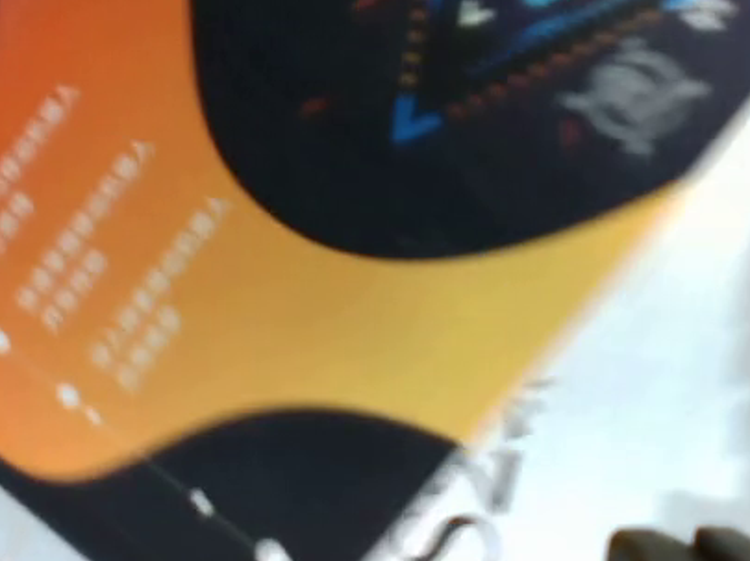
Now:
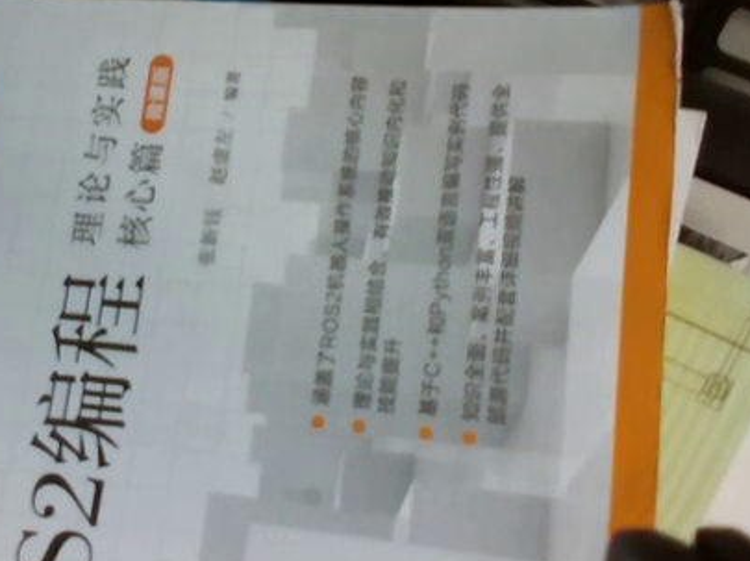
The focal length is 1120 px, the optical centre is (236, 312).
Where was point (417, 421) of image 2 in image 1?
out of view
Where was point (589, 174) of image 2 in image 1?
out of view
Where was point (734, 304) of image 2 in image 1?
out of view
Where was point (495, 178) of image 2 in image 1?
out of view
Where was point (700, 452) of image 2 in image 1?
out of view
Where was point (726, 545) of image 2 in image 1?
on the gripper
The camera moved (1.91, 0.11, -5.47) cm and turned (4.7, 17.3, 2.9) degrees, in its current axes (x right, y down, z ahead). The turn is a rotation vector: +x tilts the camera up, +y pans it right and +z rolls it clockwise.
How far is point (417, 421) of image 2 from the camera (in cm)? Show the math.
In image 1: out of view, so can't triangulate
Depth by eye ≈ 23.0 cm
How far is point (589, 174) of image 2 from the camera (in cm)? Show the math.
In image 1: out of view, so can't triangulate
Depth by eye ≈ 23.7 cm
